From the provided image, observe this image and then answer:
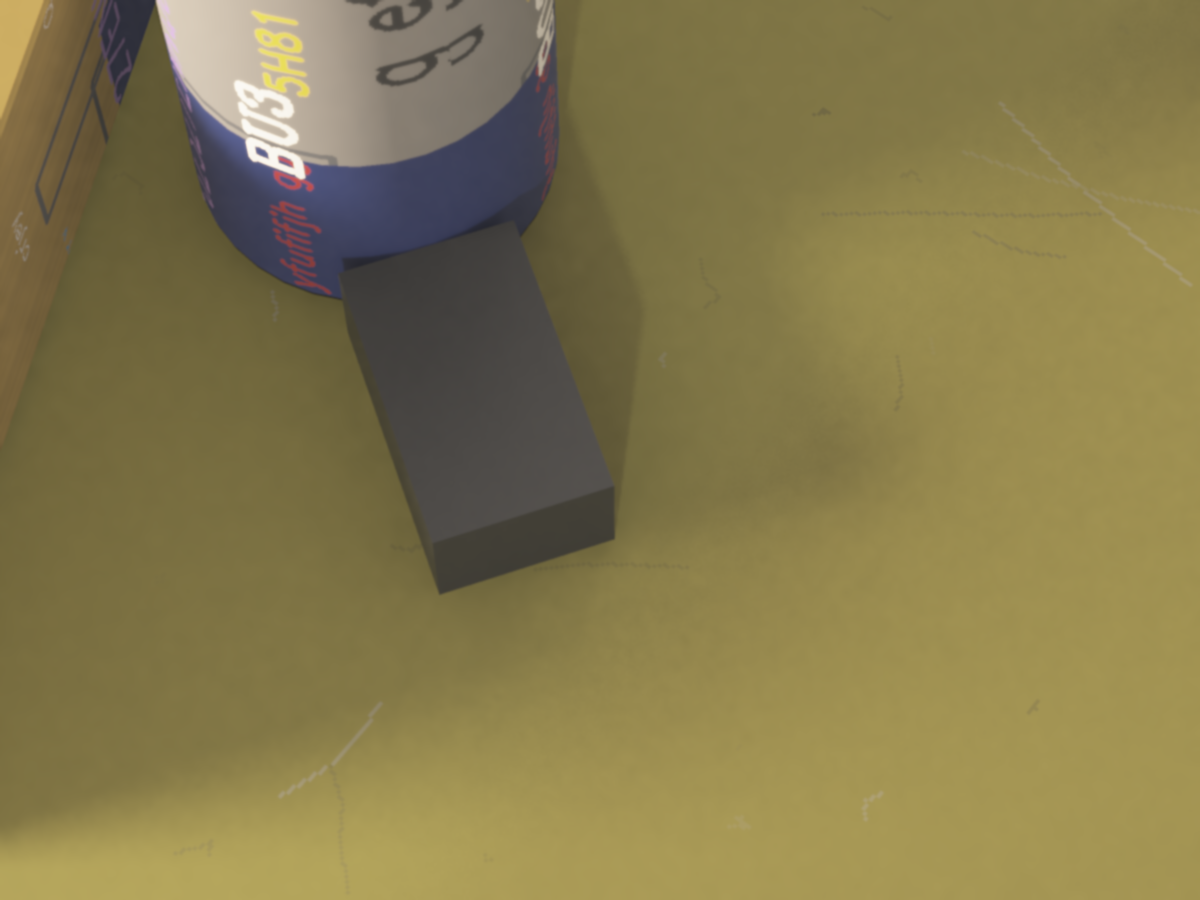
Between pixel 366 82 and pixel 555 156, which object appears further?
pixel 555 156

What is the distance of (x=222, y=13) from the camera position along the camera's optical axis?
1.712ft

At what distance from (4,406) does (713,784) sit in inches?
5.47

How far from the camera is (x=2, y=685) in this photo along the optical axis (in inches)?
22.54

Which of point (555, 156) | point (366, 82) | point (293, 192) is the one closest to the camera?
point (366, 82)

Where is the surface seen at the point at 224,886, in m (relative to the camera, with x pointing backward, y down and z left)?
(-0.557, 0.072, 0.062)

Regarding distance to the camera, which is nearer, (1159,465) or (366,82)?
(366,82)

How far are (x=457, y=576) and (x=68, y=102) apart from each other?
0.11m

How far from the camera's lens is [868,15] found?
0.63m

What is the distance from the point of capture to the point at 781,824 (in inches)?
22.09

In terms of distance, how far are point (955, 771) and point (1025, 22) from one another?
148mm

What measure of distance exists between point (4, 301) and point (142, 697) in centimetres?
7.1

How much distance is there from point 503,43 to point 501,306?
0.05m

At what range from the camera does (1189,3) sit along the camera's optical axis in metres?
0.63

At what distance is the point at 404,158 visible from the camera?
555 millimetres

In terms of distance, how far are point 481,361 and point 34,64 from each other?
89mm

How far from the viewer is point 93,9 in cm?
58.7

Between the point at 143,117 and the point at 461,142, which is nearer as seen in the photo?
the point at 461,142

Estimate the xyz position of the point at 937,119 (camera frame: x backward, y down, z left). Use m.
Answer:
(-0.618, -0.060, -0.062)

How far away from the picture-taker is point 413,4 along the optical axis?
0.52m

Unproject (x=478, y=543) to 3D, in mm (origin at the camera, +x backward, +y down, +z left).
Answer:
(-565, 16, 20)

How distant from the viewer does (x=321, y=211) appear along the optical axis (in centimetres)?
57.0

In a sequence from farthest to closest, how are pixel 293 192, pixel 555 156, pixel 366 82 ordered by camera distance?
pixel 555 156 → pixel 293 192 → pixel 366 82
